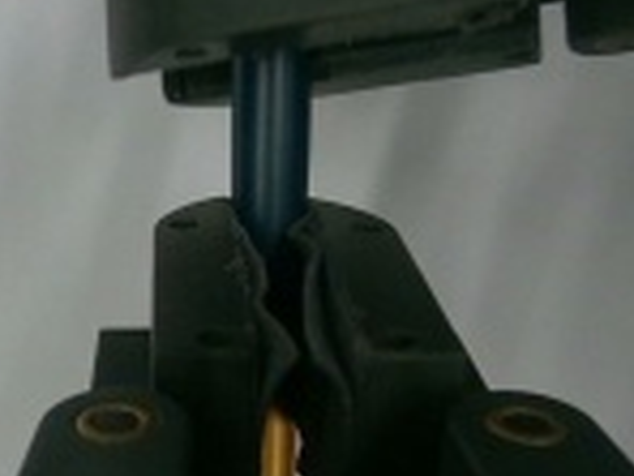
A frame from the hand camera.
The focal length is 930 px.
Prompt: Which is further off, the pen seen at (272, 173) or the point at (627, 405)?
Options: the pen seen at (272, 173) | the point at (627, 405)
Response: the point at (627, 405)

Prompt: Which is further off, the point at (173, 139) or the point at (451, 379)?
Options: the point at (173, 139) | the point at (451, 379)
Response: the point at (173, 139)

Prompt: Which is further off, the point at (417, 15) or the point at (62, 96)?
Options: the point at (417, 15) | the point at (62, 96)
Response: the point at (62, 96)

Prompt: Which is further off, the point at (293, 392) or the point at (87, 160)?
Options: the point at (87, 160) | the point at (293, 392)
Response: the point at (87, 160)

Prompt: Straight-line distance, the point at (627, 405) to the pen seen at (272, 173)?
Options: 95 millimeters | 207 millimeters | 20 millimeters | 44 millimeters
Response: 95 millimeters

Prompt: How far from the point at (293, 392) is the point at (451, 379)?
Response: 17 millimeters

